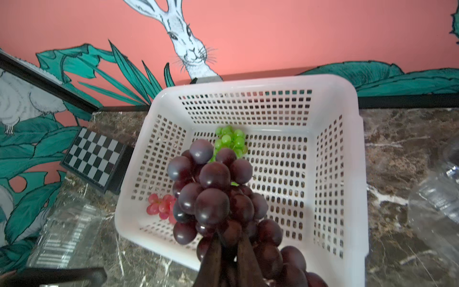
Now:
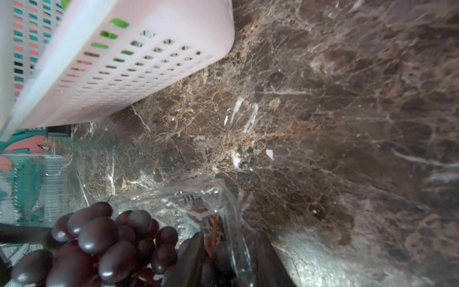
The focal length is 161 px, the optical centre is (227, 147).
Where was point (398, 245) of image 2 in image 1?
out of view
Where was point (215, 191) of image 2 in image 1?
out of view
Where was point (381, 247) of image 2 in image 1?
out of view
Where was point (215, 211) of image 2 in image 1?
out of view
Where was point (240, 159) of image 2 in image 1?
out of view
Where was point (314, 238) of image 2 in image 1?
out of view
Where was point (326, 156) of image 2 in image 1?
out of view
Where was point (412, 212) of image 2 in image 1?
out of view
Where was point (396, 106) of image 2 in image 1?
out of view
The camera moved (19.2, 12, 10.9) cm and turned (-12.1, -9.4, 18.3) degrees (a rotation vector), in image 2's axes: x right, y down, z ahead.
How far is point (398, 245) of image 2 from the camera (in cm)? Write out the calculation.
In image 1: out of view, so can't triangulate
Depth ≈ 8.9 cm
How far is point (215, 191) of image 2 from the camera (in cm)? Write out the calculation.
In image 1: out of view, so can't triangulate
Depth ≈ 15.5 cm
